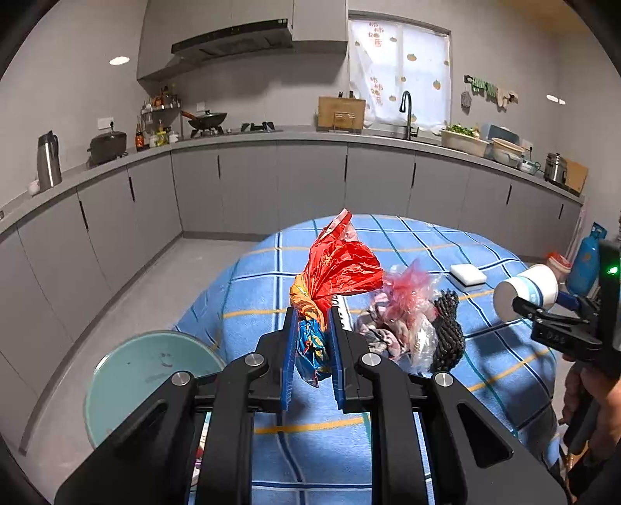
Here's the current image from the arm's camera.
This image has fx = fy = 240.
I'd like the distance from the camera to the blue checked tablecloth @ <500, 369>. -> 20.7 cm
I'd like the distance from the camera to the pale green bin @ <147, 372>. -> 27.6 cm
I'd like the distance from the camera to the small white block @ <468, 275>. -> 35.3 cm
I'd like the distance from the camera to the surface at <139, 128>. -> 150.0 cm
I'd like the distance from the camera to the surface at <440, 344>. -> 22.5 cm
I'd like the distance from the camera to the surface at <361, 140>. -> 127.8 cm
